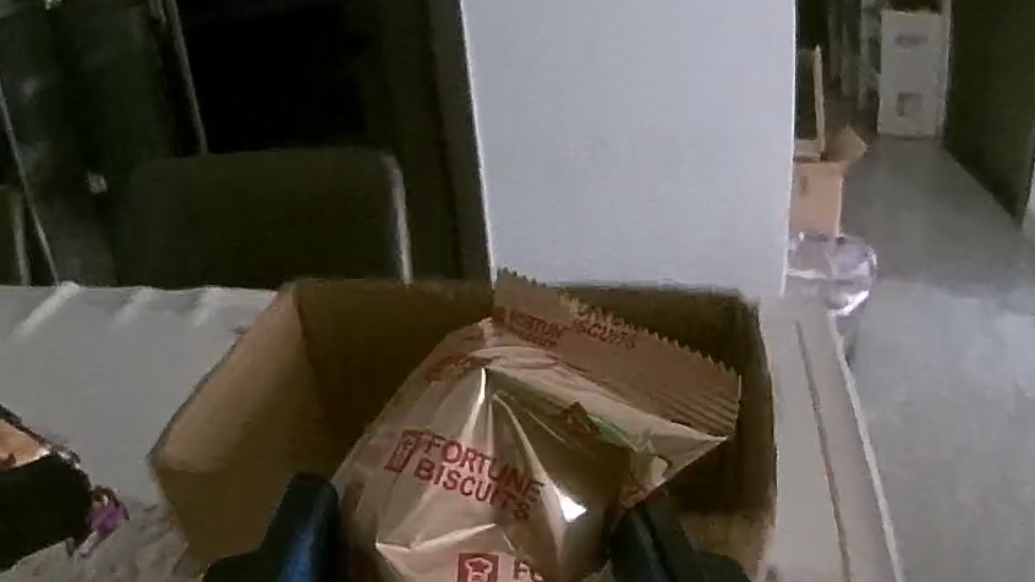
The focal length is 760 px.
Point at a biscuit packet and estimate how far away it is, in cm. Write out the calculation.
Location: (486, 484)
Edge pixels: (366, 431), (595, 575)
Size in pixels = sqrt((595 - 366)^2 + (575 - 431)^2) = 271 px
Physical size ≈ 4.1 cm
Depth = focal length * physical size / size in pixels = 760 * 4.1 / 271 = 11.5 cm
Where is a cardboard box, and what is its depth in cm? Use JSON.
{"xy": [819, 176], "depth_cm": 166.7}
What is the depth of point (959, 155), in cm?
270.1
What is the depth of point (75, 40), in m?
1.617
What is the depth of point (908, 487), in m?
1.293
